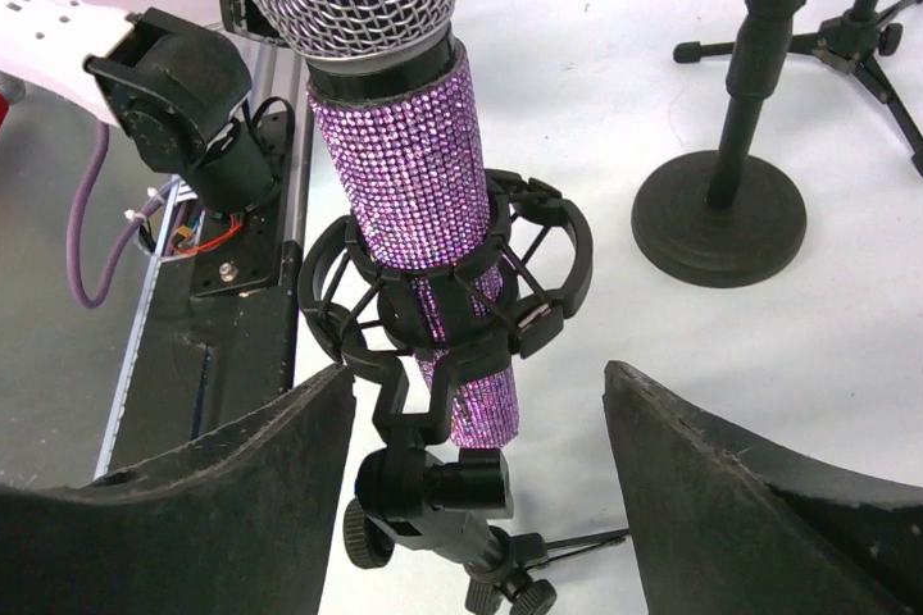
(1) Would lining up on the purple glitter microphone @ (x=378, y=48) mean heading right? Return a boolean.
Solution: False
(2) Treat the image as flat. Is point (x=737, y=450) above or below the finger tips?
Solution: Below
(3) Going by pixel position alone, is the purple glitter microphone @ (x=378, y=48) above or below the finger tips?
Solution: Above
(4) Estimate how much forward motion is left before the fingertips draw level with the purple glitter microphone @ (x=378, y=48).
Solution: 33 mm
